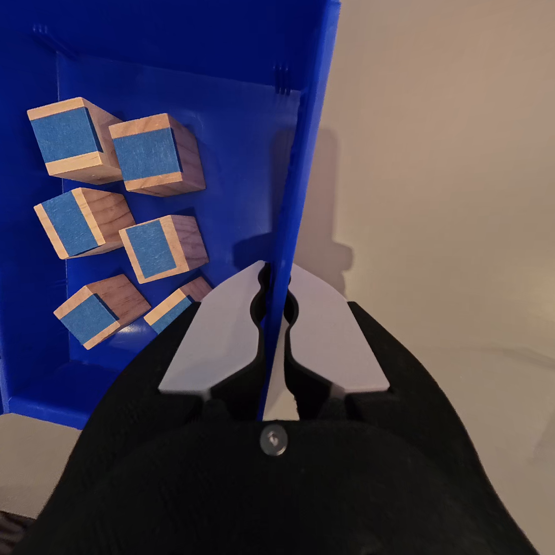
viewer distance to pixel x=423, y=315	19 centimetres
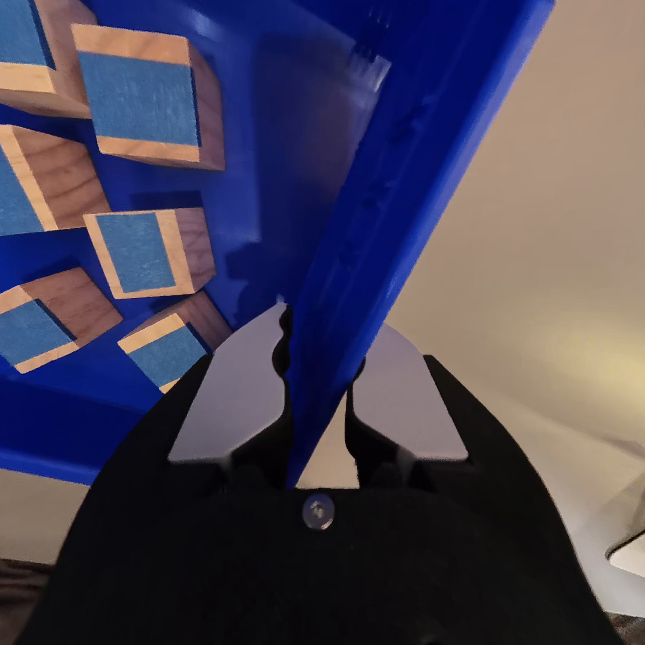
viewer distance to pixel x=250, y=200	15 centimetres
